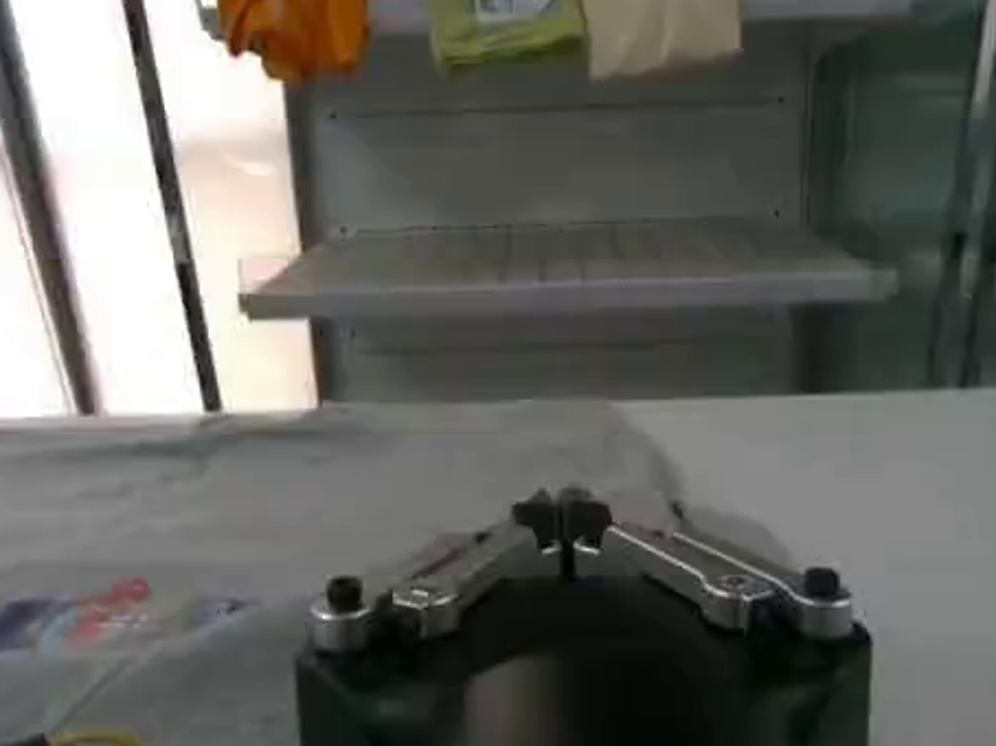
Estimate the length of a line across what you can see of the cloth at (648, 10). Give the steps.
Real span ~ 18.9 cm
Endpoints: (584, 10), (740, 10)
Apparent span = 740 - 584 = 156 px
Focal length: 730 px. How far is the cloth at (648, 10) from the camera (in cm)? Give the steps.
Distance = focal length * real span / apparent span = 730 * 18.9 / 156 = 88.4 cm
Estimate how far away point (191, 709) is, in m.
0.239
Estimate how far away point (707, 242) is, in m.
1.179
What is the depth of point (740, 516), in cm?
33.7
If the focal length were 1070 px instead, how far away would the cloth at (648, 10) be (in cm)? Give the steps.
Distance = focal length * real span / apparent span = 1070 * 18.9 / 156 = 129.6 cm
